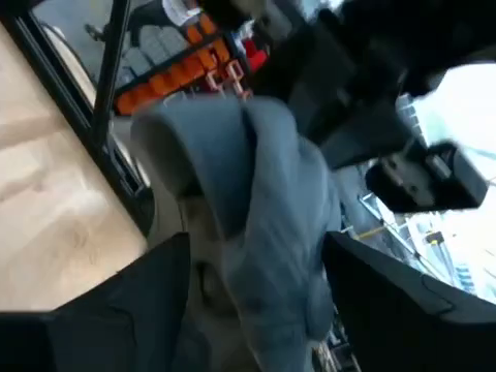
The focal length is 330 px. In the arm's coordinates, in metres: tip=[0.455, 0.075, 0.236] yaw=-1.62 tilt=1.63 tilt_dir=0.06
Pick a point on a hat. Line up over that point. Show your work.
Hat: pixel (251, 243)
Going straight down, the gripper lands at: (254, 245)
Offset right in the image ≈ -0.007 m
Offset up in the image ≈ -0.014 m
Image right, in the arm's axes = (cos(yaw), sin(yaw)) = (cos(-1.62), sin(-1.62)) = (-0.049, -0.999)
Image up, in the arm's axes = (-sin(yaw), cos(yaw)) = (0.999, -0.049)
Move = offset right × image right + offset up × image up = -0.007 × (-0.049, -0.999) + (-0.014) × (0.999, -0.049) = (-0.014, 0.008) m
Goal = tip + move = (0.455, 0.075) + (-0.014, 0.008) = (0.441, 0.083) m
Distance to move = √((-0.014)² + 0.008²) = 0.016 m
Already lined up (within 0.02 m)? 0.016 < 0.02, so yes
